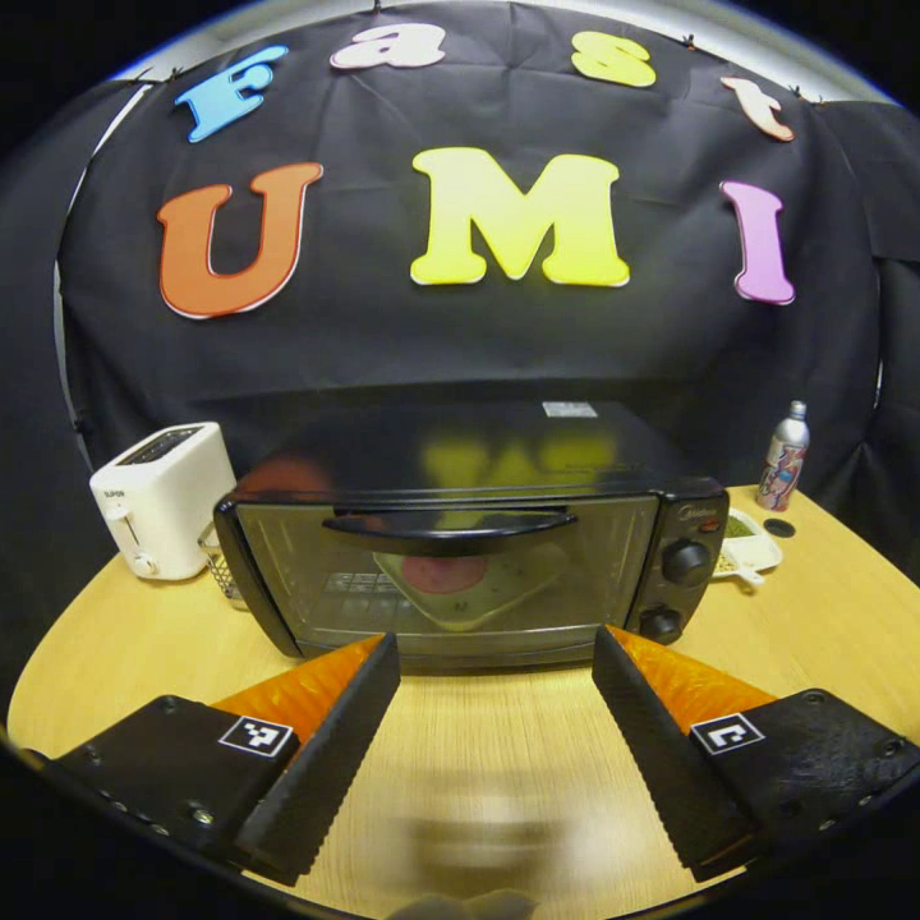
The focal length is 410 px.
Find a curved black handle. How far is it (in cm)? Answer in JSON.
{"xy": [432, 532], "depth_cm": 20.1}
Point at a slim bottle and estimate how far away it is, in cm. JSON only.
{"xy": [790, 442], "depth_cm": 46.8}
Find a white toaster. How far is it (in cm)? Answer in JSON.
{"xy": [160, 487], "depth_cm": 31.7}
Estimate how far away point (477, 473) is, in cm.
24.4
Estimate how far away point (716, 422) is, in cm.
65.7
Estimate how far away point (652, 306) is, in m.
0.565
